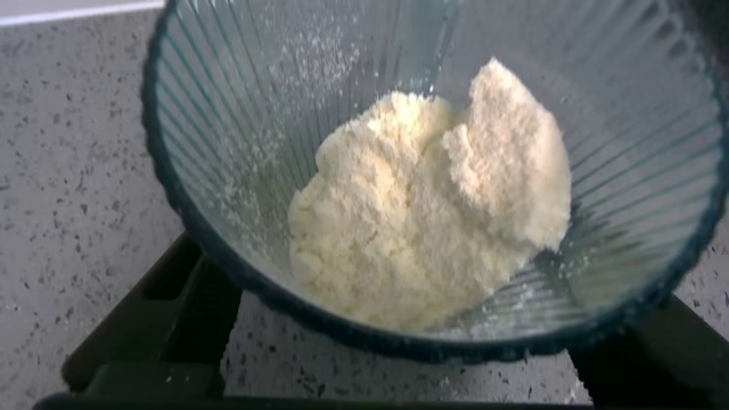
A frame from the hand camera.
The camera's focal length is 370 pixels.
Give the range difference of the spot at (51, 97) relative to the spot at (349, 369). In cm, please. 4.2 cm.
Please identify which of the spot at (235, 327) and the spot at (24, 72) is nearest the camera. The spot at (235, 327).
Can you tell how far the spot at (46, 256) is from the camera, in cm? 14.7 cm.
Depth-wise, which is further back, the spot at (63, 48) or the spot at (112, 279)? The spot at (63, 48).
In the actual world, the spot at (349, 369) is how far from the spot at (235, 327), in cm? 4.6 cm.
